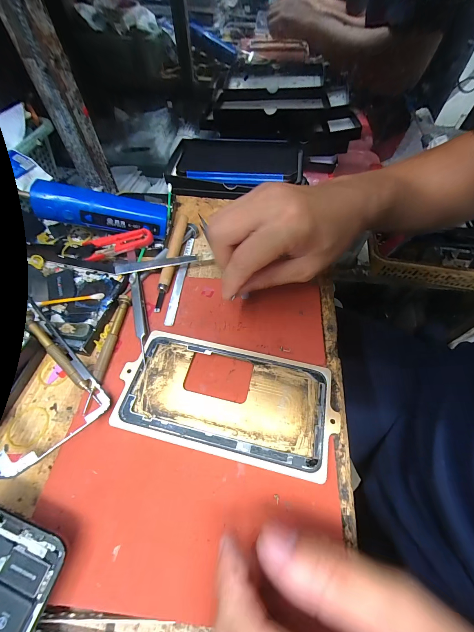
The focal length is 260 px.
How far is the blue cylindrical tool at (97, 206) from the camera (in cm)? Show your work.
Edges: (29, 197), (167, 222)
True span parallel to the image plane ≈ 15.4 cm
Span in pixels = sqrt((167 - 29)^2 + (222 - 197)^2) = 140 px
Depth = focal length * true span / span in pixels = 260 * 15.4 / 140 = 28.6 cm
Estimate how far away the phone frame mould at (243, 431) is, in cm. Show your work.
Edges: (120, 372), (339, 432)
True span parallel to the image plane ≈ 18.4 cm
Span in pixels = sqrt((339 - 120)^2 + (432 - 372)^2) = 227 px
Depth = focal length * true span / span in pixels = 260 * 18.4 / 227 = 21.1 cm
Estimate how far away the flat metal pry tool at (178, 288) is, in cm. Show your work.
Edges: (190, 239), (167, 326)
True span parallel to the image plane ≈ 9.9 cm
Span in pixels = sqrt((190 - 167)^2 + (326 - 239)^2) = 90 px
Depth = focal length * true span / span in pixels = 260 * 9.9 / 90 = 28.6 cm
